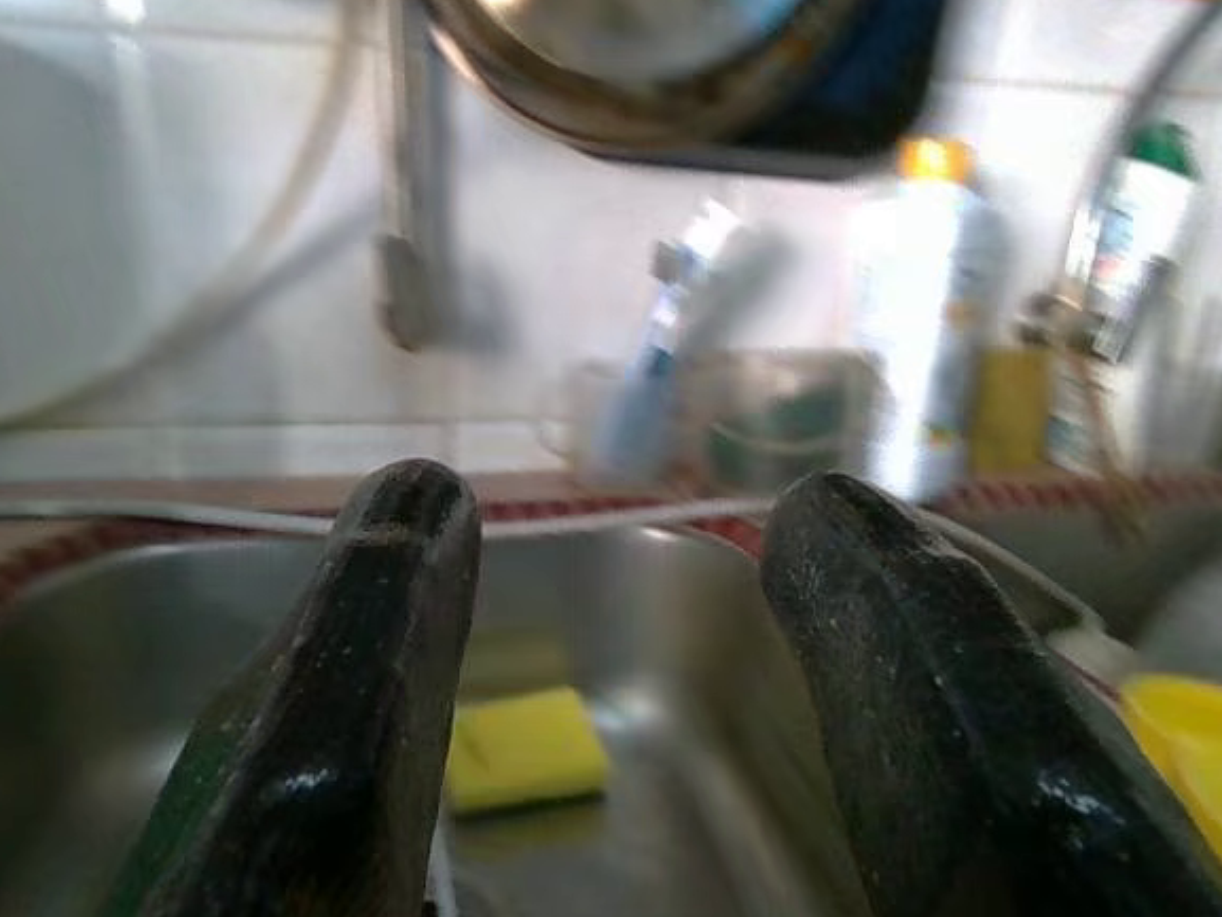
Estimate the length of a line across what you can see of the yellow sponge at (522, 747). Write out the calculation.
True span ≈ 6.7 cm
Edges: (514, 697), (531, 802)
Span in pixels = √((531 - 514)² + (802 - 697)²) = 106 px
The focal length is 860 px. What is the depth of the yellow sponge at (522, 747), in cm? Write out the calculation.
Distance = focal length · true span / span in pixels = 860 · 6.7 / 106 = 54.4 cm
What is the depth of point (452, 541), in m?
0.09
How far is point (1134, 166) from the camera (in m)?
0.59
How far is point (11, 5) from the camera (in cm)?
48.3
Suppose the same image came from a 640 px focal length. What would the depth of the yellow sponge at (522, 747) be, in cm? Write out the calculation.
Distance = focal length · true span / span in pixels = 640 · 6.7 / 106 = 40.5 cm
